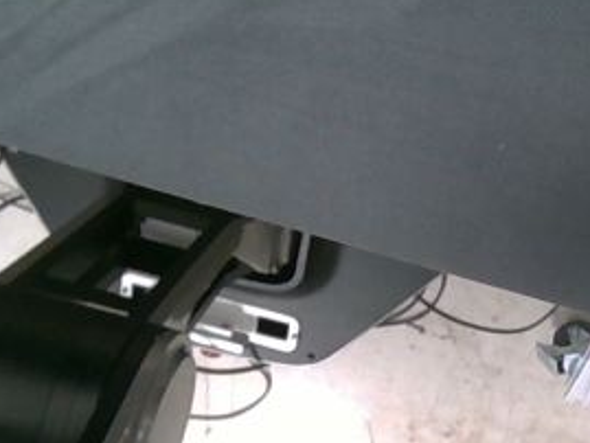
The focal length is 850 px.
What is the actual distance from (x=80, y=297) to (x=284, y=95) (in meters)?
0.53

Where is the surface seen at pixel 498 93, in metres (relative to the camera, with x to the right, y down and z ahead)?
(0.045, -0.028, 0.186)

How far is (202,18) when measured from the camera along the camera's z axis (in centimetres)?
19.5

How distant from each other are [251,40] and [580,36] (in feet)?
0.23

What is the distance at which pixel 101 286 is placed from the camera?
77.6 centimetres

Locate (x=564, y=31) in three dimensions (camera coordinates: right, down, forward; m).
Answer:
(0.056, -0.039, 0.174)

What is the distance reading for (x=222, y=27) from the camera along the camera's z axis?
196mm

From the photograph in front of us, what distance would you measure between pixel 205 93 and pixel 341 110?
31 millimetres

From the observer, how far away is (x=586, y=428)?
1389mm

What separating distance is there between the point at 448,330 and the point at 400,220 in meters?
1.17

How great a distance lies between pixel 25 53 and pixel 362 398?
133.4 centimetres

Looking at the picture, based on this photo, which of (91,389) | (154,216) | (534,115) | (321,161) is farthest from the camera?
(154,216)

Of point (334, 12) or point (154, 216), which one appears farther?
point (154, 216)

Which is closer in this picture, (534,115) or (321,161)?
(534,115)

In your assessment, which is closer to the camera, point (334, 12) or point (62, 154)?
point (334, 12)

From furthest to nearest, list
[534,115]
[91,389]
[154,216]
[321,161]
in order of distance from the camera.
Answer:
[154,216], [91,389], [321,161], [534,115]

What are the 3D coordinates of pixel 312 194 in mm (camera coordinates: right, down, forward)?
(5, -6, 213)

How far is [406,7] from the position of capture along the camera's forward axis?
182mm

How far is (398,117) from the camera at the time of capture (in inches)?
7.71

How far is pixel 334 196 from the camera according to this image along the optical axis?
21.2 cm

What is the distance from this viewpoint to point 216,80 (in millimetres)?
203

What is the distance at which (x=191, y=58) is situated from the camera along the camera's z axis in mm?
202

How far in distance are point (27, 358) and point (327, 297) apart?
48.7cm
